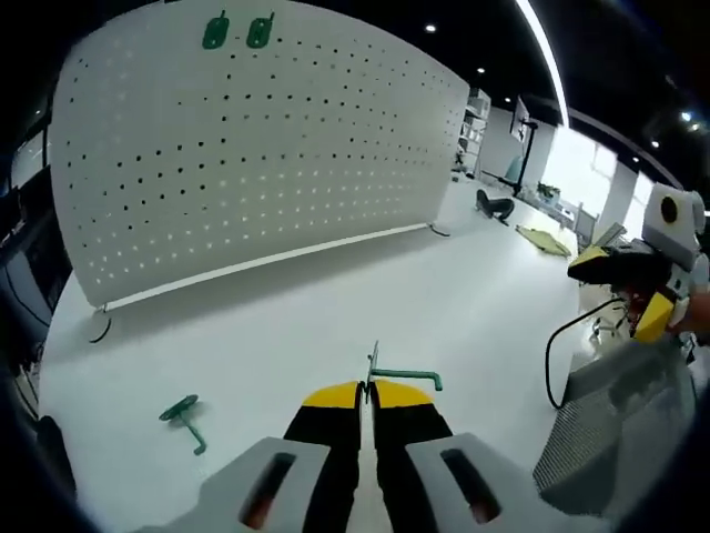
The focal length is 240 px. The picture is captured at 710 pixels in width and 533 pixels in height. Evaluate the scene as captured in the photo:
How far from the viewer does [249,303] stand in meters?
0.258

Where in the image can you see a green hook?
(406, 374)

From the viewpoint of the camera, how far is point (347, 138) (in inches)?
11.60

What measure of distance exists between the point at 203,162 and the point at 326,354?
9.81 inches

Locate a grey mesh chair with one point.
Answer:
(599, 428)

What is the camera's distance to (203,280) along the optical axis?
0.271 metres

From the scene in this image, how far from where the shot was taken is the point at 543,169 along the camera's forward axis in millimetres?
3576

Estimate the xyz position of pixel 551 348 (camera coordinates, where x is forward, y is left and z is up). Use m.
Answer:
(0.260, -0.298, -0.118)

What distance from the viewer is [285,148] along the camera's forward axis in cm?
25.1

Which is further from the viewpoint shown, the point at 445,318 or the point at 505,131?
the point at 505,131

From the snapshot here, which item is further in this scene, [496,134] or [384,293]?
[496,134]

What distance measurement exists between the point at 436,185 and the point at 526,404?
45.9 centimetres

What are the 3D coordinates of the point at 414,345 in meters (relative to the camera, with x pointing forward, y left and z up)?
(0.248, -0.060, -0.082)

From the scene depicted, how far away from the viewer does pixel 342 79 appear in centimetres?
23.1

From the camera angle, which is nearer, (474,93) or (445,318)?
(445,318)

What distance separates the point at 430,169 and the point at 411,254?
0.195 metres

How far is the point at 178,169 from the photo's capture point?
0.180 metres

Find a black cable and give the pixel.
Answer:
[547,354]

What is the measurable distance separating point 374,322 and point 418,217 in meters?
0.324

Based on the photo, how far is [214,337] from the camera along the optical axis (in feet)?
0.682
